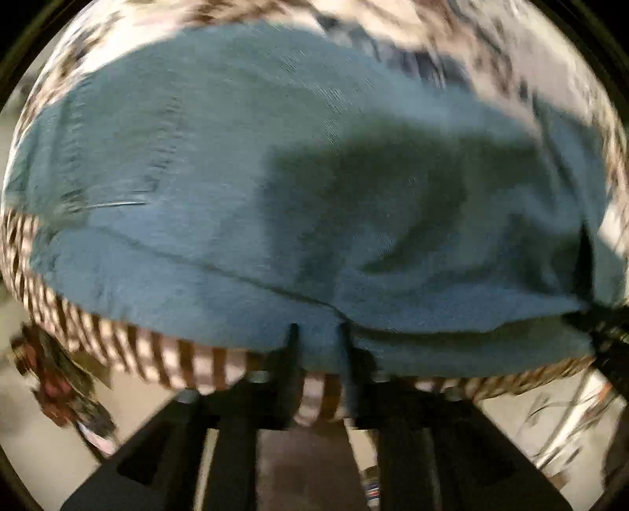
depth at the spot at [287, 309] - 130 mm
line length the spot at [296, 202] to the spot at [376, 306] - 70 mm
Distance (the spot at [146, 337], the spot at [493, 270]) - 249 mm
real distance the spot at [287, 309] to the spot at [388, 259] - 61 mm
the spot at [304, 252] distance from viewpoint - 126 mm
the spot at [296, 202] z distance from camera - 122 mm
